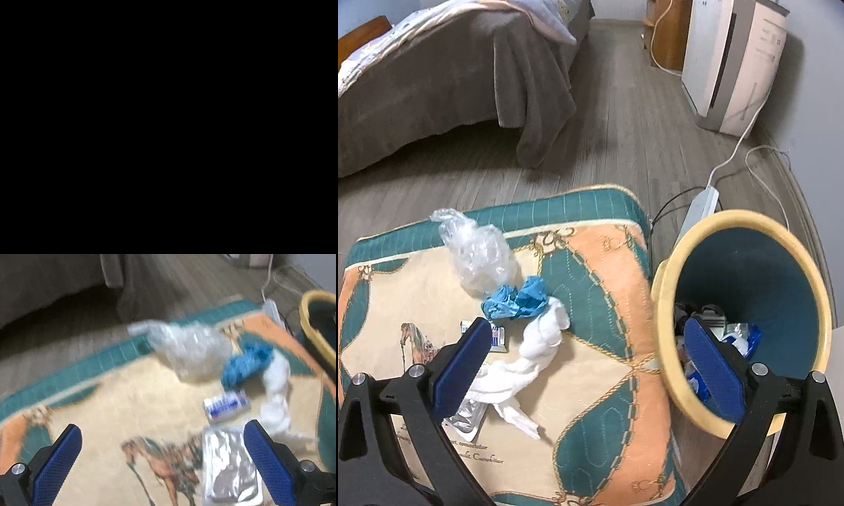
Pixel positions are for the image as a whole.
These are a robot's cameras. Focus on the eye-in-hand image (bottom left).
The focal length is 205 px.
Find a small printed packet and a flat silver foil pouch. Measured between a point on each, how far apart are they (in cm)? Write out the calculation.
Small printed packet: at (225, 406), depth ≈ 23.4 cm
Flat silver foil pouch: at (231, 470), depth ≈ 19.1 cm
Gap in the image plane ≈ 6.4 cm
Depth gap = 23.4 - 19.1 = 4.3 cm
Distance = sqrt(gap in the image plane^2 + depth gap^2) = sqrt(6.4^2 + 4.3^2) = 7.7 cm
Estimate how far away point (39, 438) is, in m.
0.233
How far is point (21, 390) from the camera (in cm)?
27.3
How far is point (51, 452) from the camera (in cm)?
8.0
